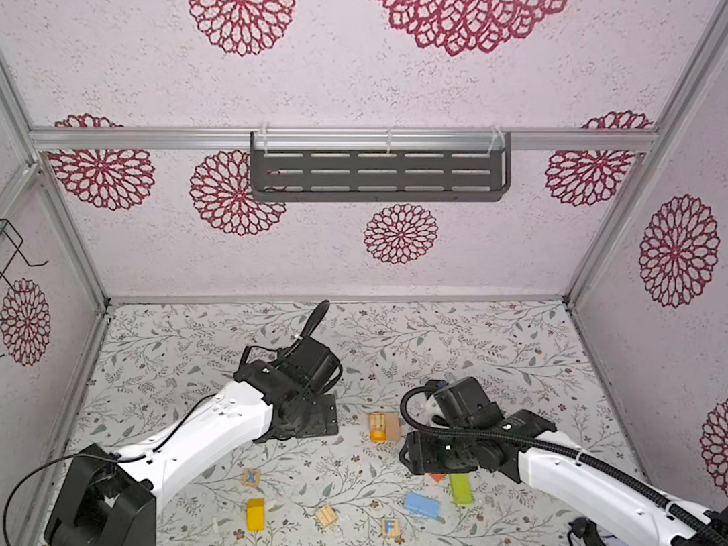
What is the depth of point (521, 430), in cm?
61.4
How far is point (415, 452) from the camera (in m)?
0.778
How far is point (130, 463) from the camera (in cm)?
47.2
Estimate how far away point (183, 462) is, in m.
0.494
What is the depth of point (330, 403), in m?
0.809
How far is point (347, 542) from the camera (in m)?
0.864
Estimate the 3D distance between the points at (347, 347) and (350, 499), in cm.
36.3
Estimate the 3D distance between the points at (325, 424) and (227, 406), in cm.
26.5
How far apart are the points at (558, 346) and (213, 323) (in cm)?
81.0
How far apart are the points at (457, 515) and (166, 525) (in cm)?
52.1
